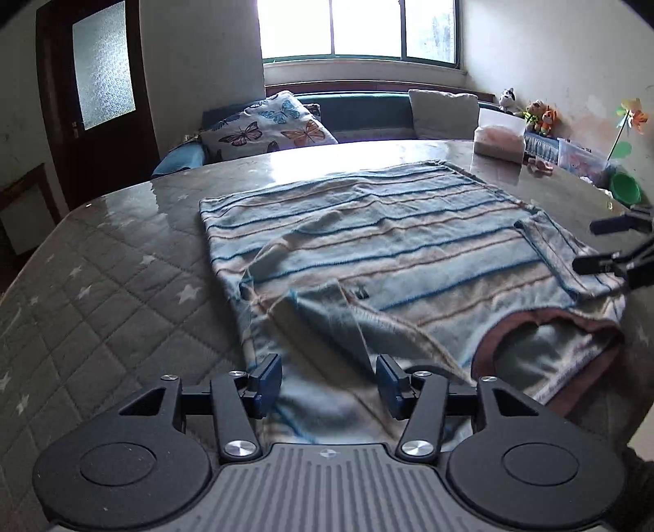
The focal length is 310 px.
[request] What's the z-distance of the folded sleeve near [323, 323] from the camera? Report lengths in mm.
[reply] It's 192 millimetres away.
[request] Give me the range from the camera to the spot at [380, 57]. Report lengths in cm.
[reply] Roughly 220.6 centimetres from the viewpoint.
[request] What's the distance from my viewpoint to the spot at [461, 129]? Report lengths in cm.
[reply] 179.3 centimetres.
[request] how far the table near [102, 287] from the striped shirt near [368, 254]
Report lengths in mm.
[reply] 279 millimetres or so.
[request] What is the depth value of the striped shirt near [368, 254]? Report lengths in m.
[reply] Estimated at 0.274 metres.
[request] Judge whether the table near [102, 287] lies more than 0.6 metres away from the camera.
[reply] No
